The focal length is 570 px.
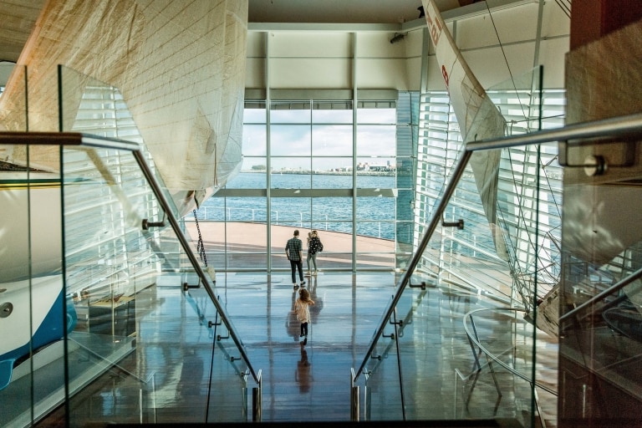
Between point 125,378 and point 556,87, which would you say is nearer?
point 125,378

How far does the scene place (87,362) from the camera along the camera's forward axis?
214 cm

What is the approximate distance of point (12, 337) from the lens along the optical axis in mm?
3605

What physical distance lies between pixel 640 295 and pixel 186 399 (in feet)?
9.33

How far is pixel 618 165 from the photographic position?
151 cm

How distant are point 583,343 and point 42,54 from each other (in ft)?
12.8

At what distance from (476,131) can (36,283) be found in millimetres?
2162

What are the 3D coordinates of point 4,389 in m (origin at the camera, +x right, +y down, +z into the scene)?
(-2.63, 1.45, 4.76)

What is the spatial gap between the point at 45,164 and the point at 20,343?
1.81 meters

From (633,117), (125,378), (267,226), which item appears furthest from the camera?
(267,226)

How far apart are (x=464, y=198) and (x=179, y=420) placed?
2176 mm

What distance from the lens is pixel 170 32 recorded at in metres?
4.90

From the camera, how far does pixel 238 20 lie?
643 cm

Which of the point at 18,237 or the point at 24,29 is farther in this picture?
the point at 24,29

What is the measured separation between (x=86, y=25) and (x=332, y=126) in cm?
6102

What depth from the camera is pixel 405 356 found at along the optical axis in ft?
12.9

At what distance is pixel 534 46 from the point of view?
974 cm

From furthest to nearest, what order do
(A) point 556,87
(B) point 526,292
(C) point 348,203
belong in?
1. (C) point 348,203
2. (A) point 556,87
3. (B) point 526,292

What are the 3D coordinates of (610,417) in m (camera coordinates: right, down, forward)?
(0.83, 0.58, 1.65)

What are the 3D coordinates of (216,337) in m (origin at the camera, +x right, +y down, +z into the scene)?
(-0.78, 0.93, 4.32)

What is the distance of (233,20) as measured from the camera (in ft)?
20.5

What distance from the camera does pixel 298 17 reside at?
14.4m

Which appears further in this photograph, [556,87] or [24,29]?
[556,87]
